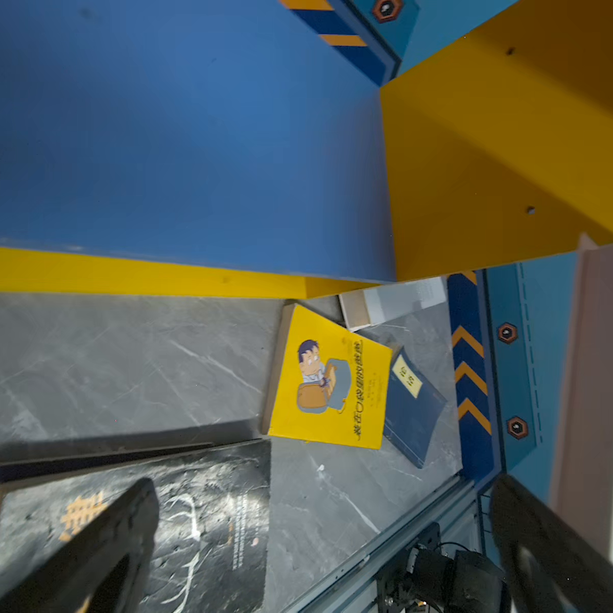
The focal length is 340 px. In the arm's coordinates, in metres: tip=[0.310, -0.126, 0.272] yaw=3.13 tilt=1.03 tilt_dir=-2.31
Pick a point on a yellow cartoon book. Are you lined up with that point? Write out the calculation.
Yellow cartoon book: at (330, 375)
Going straight down, the gripper lands at: (67, 429)
Error right in the image ≈ 0.278 m
Error up in the image ≈ 0.042 m
Image right, in the arm's axes = (cos(yaw), sin(yaw)) = (cos(3.13), sin(3.13)) = (-1.000, 0.012)
Image up, in the arm's axes = (-sin(yaw), cos(yaw)) = (-0.012, -1.000)
Move = error right × image right + error up × image up = 0.278 × (-1.000, 0.012) + 0.042 × (-0.012, -1.000) = (-0.279, -0.039) m
Target = tip + move = (0.310, -0.126) + (-0.279, -0.039) = (0.031, -0.165) m
Distance to move = √((-0.279)² + (-0.039)²) = 0.282 m
Lined up (within 0.02 m)? 0.282 ≥ 0.02, so no
